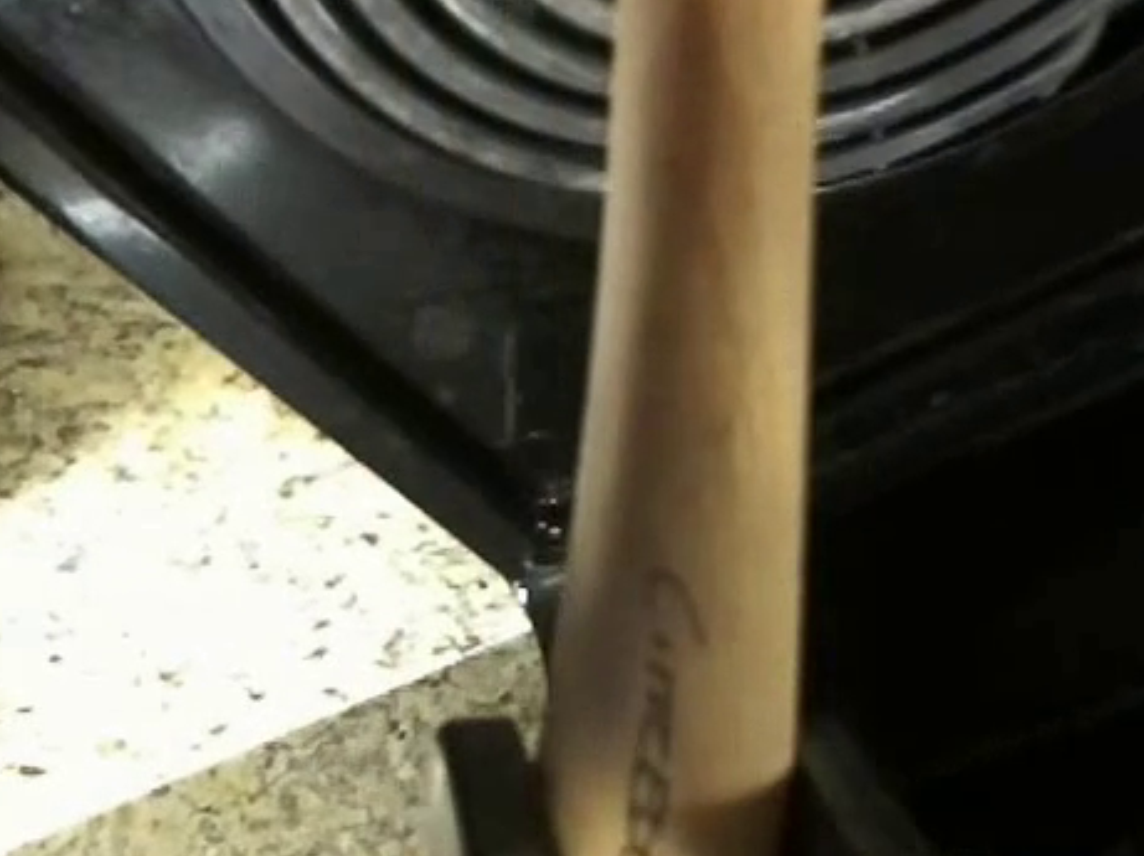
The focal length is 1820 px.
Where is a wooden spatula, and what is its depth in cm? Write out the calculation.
Position in the image: (678, 646)
Endpoints: (584, 441), (805, 454)
Size in pixels = sqrt((805 - 584)^2 + (454 - 441)^2) = 221 px
Physical size ≈ 1.9 cm
Depth = focal length * physical size / size in pixels = 1820 * 1.9 / 221 = 15.6 cm
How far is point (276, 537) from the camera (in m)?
0.566
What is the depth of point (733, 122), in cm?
15.7
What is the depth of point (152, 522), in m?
0.554
